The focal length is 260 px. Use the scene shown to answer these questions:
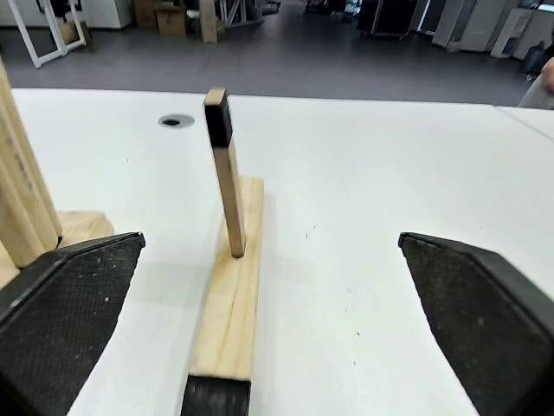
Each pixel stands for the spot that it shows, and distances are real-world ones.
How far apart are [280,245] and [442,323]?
0.17 meters

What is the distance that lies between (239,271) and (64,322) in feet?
0.41

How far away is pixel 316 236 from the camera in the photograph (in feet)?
0.80

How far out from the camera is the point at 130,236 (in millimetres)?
93

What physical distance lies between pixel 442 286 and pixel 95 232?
0.23 meters

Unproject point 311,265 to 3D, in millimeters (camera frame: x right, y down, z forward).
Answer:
(32, 34, 219)

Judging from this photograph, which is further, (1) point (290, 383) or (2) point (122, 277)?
(1) point (290, 383)

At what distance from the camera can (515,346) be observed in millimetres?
65

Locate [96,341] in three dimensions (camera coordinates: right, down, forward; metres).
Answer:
(-0.050, 0.033, 0.075)

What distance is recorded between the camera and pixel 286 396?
0.15m

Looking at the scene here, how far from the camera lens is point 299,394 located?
0.15 m

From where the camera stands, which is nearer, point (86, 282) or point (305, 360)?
point (86, 282)

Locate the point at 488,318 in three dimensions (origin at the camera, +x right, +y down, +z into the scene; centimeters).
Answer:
(5.1, 2.2, 6.2)

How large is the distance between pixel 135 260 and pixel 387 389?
0.16 meters

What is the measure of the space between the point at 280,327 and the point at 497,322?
13.7cm

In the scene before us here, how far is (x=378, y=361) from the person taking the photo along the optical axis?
16.8cm

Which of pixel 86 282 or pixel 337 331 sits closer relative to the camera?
pixel 86 282

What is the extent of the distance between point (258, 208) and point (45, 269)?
0.610 feet

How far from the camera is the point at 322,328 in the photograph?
181 mm

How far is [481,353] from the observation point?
64 mm

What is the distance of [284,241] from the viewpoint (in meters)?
0.24
